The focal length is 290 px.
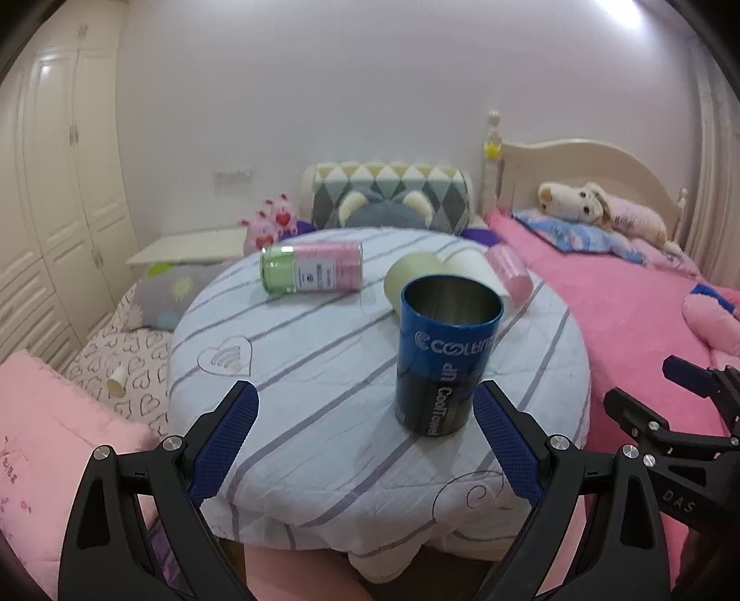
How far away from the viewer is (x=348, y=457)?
0.186 m

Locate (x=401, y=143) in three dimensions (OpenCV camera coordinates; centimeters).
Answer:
(17.4, -73.2, 114.8)

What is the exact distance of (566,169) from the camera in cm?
104.4

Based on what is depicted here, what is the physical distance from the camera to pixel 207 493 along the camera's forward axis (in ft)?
0.199

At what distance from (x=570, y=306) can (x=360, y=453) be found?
2.286 feet

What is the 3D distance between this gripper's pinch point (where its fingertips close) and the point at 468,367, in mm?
68

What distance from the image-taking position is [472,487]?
16.1 centimetres

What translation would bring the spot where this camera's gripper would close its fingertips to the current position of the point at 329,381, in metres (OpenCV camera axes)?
(-0.030, 0.035, 0.118)

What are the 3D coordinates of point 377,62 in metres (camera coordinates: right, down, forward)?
(0.061, -1.074, 0.931)

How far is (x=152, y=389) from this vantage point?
0.712m

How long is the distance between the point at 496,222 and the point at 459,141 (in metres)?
0.413

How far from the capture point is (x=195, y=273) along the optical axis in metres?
1.040

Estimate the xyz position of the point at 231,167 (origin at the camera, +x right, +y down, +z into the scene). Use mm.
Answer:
(-691, -717, 1263)

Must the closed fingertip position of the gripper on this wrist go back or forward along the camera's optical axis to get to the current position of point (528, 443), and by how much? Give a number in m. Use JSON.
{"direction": "back", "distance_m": 0.064}

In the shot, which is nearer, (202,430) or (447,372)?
(202,430)

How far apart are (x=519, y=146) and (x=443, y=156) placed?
37.6 cm

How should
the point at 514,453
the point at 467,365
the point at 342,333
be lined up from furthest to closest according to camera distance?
the point at 342,333, the point at 467,365, the point at 514,453

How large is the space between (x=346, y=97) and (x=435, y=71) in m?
0.424

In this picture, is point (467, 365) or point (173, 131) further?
point (173, 131)

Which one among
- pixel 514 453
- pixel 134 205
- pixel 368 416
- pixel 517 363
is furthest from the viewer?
pixel 134 205

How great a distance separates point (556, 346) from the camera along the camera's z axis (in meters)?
0.273

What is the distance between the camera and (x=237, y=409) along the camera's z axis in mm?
90

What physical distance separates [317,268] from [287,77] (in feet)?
4.054

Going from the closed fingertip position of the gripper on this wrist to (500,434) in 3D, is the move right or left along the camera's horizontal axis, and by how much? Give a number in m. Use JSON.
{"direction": "right", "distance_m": 0.048}

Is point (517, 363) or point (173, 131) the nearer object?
point (517, 363)

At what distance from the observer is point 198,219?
1.439 m

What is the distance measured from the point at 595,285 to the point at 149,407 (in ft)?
4.742
